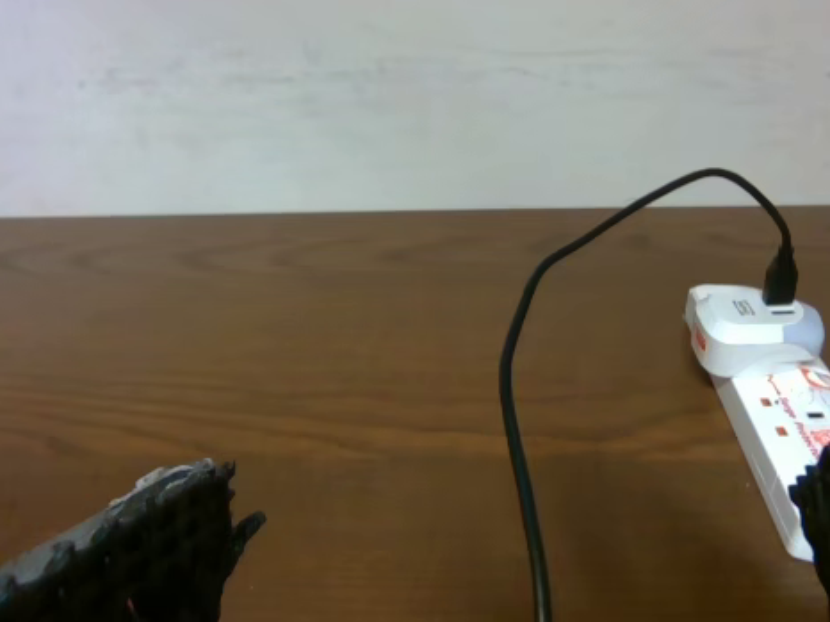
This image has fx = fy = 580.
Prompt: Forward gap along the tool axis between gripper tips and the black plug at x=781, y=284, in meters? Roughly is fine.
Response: 0.24 meters.

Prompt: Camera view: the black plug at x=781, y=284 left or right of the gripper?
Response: Right.

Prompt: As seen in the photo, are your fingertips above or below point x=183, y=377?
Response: Below.

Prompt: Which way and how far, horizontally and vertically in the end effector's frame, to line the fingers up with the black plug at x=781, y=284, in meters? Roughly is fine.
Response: Right by 0.16 meters and down by 0.06 meters.

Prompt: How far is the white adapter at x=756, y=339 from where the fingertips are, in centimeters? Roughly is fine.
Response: roughly 27 centimeters

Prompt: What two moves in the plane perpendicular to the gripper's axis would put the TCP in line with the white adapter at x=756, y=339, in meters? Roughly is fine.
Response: Right by 0.14 meters and down by 0.09 meters.

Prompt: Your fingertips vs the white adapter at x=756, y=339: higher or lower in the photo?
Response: Lower.

